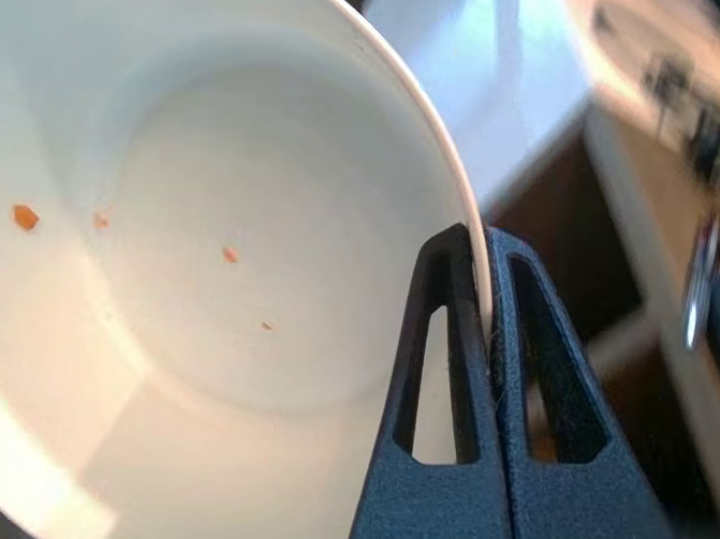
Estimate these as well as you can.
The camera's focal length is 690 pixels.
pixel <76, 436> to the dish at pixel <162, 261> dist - 4.6 centimeters.
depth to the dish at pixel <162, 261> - 18.0 centimeters.
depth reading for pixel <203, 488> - 17.3 centimeters.
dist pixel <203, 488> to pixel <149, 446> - 1.8 centimeters.
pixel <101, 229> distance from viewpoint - 17.8 centimeters.
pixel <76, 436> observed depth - 17.2 centimeters.
